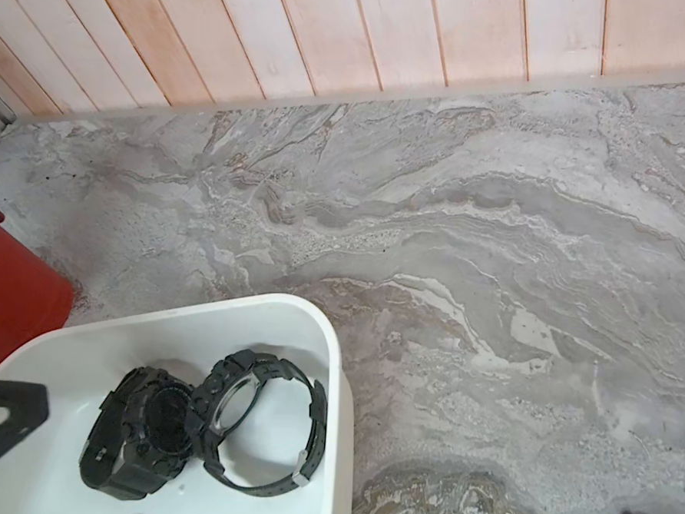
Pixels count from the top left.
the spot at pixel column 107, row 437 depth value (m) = 0.347
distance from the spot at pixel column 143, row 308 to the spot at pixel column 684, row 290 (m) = 0.404
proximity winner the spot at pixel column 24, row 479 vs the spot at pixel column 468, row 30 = spot at pixel column 24, row 479
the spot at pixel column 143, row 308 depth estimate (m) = 0.449
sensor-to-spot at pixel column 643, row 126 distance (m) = 0.378
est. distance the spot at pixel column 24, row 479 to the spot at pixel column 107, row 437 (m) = 0.064
